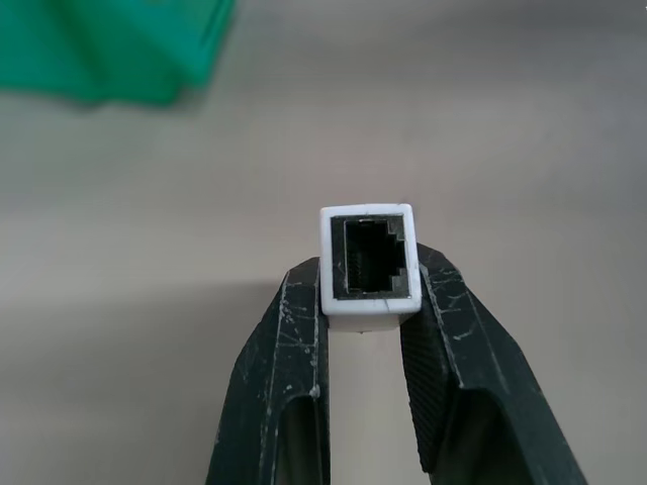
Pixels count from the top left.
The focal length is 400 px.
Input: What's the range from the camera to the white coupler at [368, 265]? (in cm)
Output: It's 8.3 centimetres away.
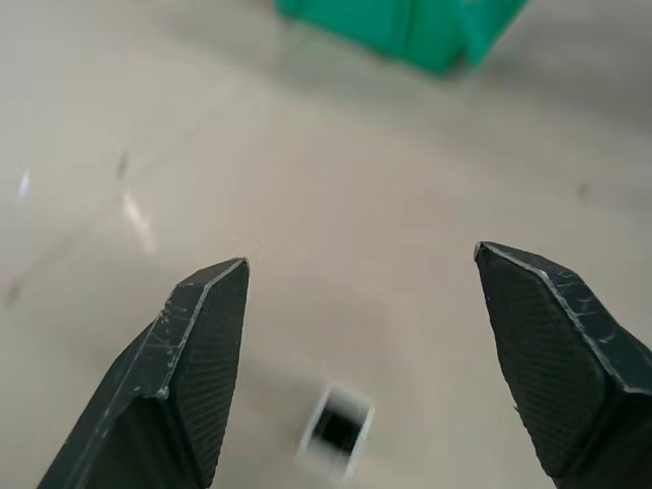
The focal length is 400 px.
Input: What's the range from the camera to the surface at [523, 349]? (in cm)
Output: It's 8.0 centimetres away.
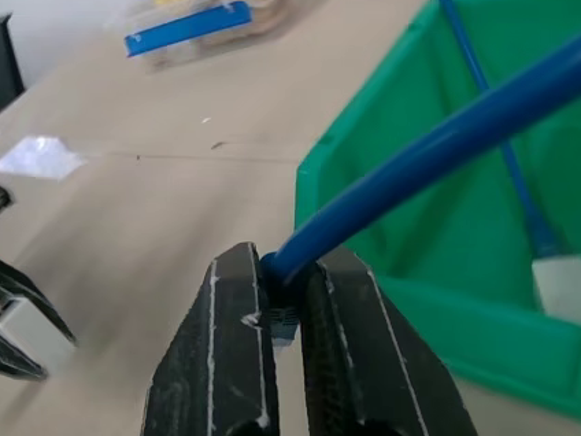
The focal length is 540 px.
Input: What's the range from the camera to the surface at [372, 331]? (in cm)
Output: It's 6.9 centimetres away.
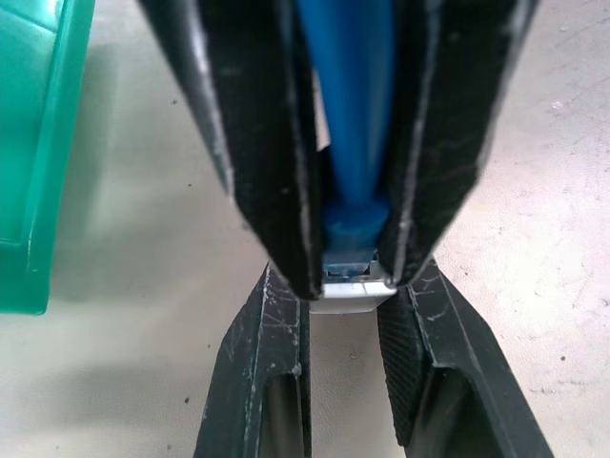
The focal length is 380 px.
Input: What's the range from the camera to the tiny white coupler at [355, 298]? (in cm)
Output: It's 7.3 centimetres away.
